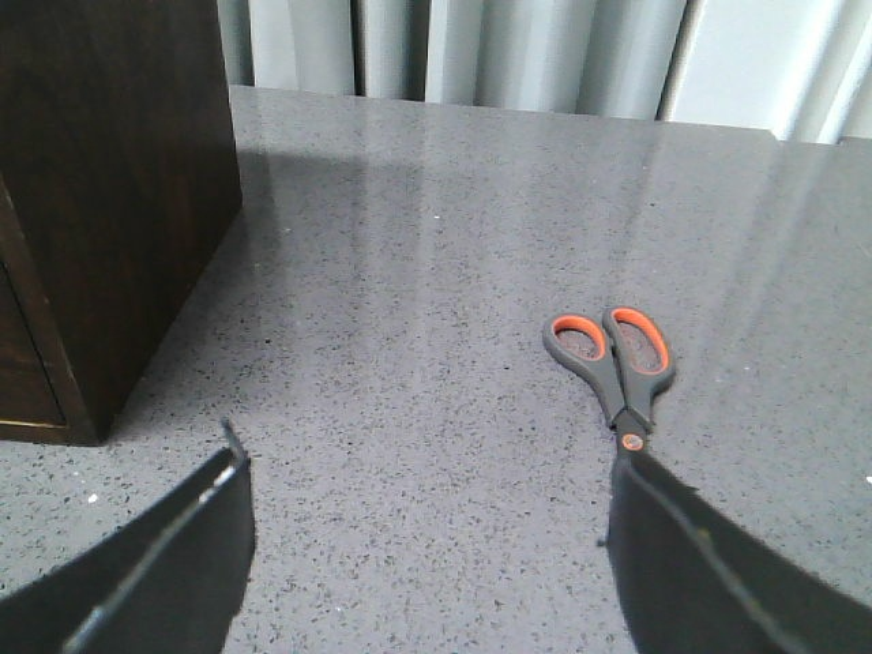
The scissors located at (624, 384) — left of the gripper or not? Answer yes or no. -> No
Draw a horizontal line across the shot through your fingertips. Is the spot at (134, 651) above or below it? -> Below
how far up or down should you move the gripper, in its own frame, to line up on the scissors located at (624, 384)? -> 10.6 cm down
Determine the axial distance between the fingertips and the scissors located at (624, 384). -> 25.1 cm
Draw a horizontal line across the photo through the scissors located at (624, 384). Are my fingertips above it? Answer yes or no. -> No
